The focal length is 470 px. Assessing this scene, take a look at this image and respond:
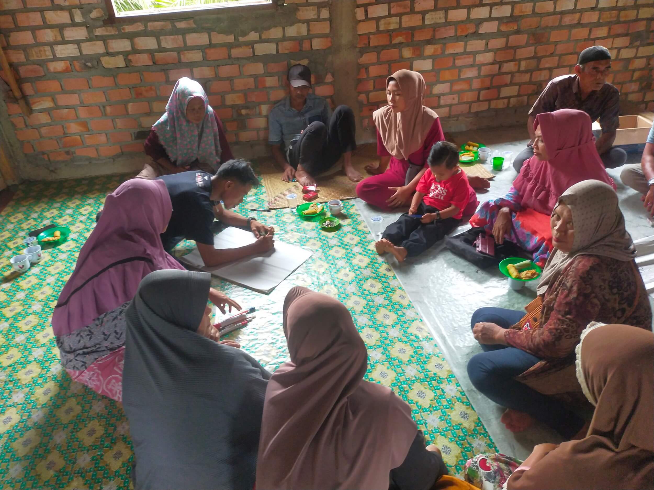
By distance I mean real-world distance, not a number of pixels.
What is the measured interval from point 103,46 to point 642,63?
492 centimetres

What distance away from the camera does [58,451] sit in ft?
6.16

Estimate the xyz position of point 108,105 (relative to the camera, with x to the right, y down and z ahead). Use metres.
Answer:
(-1.83, -1.17, 3.91)

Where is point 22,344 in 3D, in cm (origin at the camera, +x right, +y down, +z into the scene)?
(-156, 51, 240)

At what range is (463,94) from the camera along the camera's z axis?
4453 millimetres

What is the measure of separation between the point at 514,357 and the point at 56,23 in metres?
3.93

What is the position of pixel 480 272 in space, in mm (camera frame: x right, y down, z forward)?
(893, 161, 2715)

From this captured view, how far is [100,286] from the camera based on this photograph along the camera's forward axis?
184cm

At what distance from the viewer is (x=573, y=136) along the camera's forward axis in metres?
2.61

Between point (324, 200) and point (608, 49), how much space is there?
3247mm

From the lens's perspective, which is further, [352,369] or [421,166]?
[421,166]

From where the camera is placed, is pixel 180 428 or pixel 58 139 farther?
pixel 58 139

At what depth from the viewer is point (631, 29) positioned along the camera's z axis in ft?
14.3

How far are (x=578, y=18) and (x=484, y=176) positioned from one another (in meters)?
1.91

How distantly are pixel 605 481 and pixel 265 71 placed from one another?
12.2ft

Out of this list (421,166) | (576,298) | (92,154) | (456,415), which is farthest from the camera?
(92,154)

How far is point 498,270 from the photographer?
8.93 ft

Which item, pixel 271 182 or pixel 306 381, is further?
pixel 271 182

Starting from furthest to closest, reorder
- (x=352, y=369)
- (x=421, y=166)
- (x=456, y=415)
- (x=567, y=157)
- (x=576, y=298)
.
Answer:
(x=421, y=166) > (x=567, y=157) > (x=456, y=415) > (x=576, y=298) > (x=352, y=369)

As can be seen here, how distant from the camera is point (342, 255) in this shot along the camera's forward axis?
2.93m

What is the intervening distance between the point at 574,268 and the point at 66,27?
3.90 meters

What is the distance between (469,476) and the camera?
5.38 ft

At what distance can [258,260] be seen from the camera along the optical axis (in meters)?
2.89
